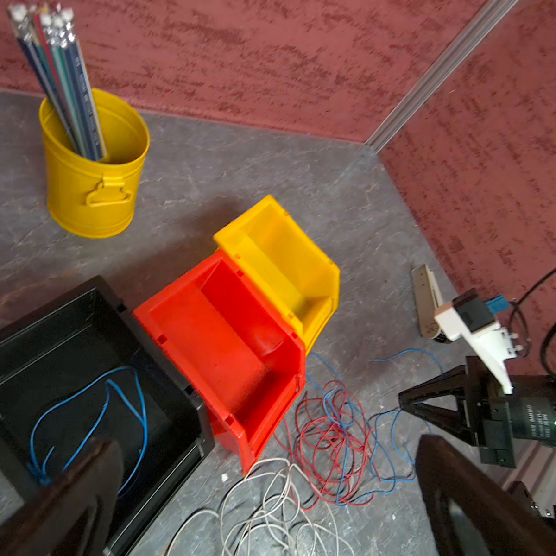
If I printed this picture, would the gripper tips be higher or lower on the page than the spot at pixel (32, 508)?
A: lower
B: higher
B
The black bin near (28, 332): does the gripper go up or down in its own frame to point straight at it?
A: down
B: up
A
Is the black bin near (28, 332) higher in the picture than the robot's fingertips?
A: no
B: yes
B
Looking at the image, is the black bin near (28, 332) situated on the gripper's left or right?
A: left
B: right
A
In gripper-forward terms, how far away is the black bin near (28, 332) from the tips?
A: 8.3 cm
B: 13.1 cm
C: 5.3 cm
B
